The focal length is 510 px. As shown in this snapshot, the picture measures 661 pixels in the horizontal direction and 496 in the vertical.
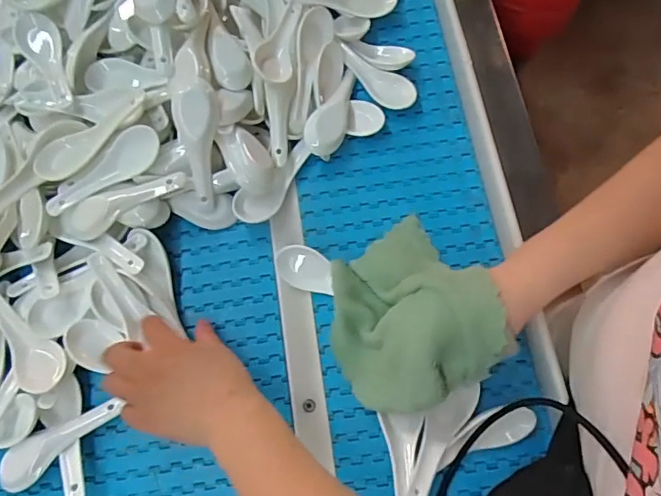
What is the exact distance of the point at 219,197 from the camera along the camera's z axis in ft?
1.649

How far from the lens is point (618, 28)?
5.112 ft

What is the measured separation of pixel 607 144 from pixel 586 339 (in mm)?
1213

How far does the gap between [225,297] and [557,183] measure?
121.3 cm

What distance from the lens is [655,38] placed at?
5.249 feet

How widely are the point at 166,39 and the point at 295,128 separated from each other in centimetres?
14.3

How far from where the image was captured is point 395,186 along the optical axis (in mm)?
522

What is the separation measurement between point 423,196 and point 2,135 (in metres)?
0.408

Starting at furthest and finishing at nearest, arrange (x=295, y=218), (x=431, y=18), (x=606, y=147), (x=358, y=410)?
(x=606, y=147) > (x=431, y=18) > (x=295, y=218) > (x=358, y=410)

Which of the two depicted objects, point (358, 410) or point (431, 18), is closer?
point (358, 410)

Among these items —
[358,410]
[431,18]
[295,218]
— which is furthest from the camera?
[431,18]

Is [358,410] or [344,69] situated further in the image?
[344,69]

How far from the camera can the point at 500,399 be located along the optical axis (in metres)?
0.448

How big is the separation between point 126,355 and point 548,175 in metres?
1.313

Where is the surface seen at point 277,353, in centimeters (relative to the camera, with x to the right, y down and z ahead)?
(-4.9, 9.8, 47.0)

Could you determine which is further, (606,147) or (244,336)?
(606,147)

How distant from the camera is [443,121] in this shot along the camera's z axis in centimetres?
54.3

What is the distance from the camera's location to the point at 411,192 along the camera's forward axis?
0.519m

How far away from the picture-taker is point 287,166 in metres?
0.510

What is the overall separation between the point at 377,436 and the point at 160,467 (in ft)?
0.628

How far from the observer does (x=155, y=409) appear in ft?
1.228

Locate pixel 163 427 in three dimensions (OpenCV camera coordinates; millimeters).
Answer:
(-123, 132, 375)

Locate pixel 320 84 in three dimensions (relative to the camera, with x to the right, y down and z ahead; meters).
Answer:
(-0.011, -0.173, 0.537)
